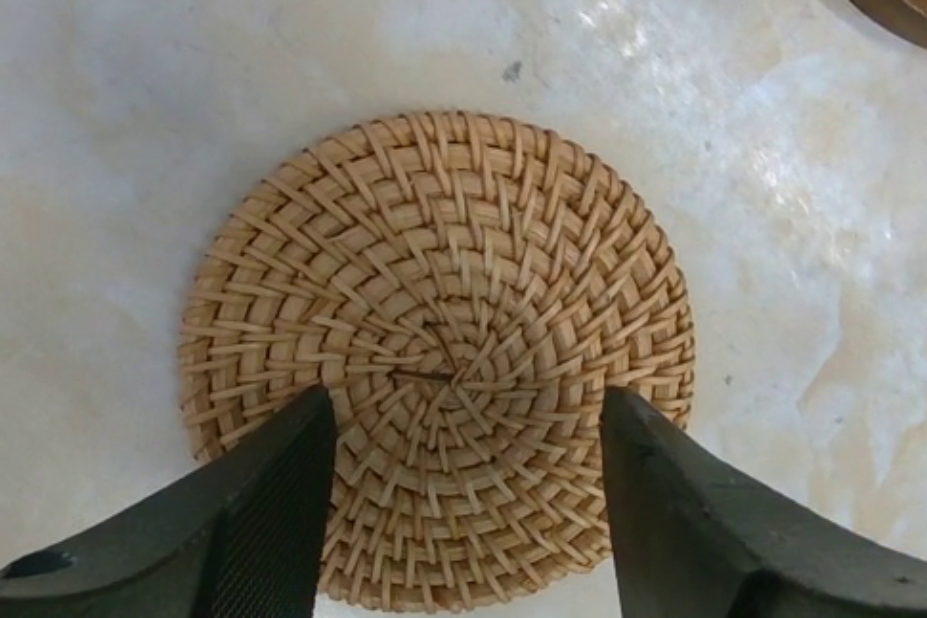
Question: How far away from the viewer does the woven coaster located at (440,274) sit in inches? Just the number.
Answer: 6

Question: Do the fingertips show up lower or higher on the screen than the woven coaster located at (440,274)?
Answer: lower

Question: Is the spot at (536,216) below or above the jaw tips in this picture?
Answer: above

